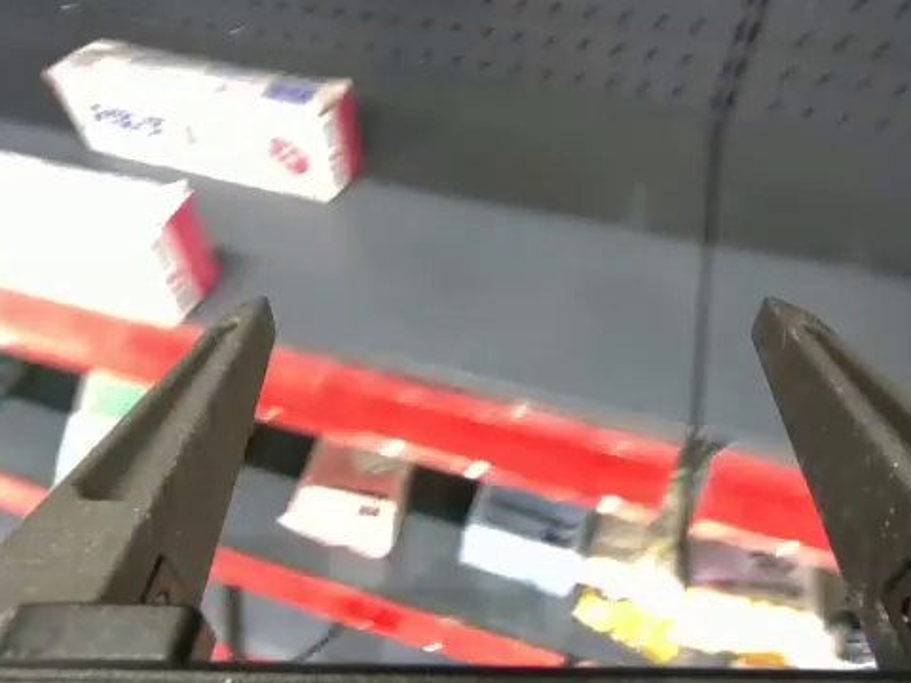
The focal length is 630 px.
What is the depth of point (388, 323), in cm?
34.2
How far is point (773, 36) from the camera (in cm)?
42.8
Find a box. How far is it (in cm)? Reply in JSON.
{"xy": [247, 126], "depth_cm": 37.4}
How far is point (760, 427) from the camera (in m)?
0.30
